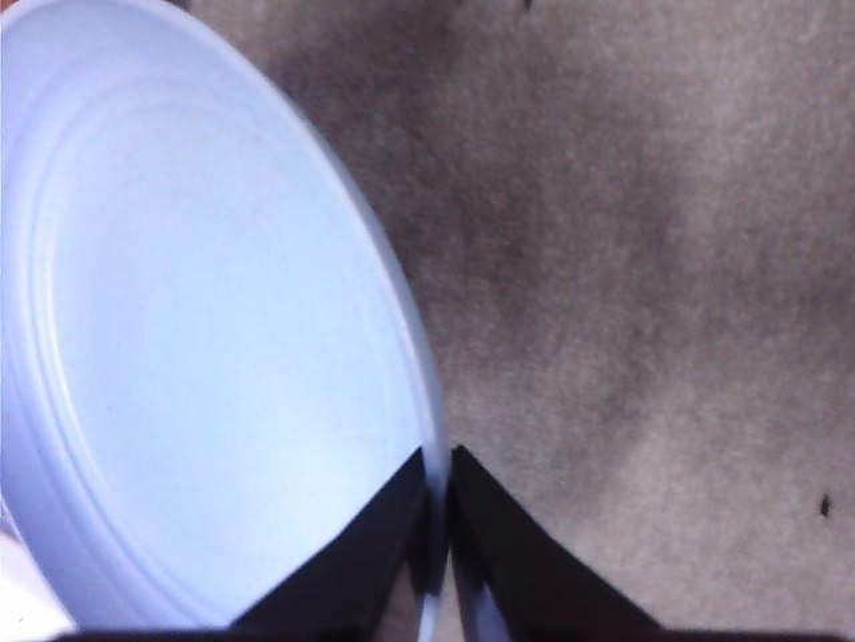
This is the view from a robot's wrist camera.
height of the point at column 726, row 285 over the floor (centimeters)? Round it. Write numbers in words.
zero centimetres
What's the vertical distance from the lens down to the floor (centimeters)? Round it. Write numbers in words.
eighteen centimetres
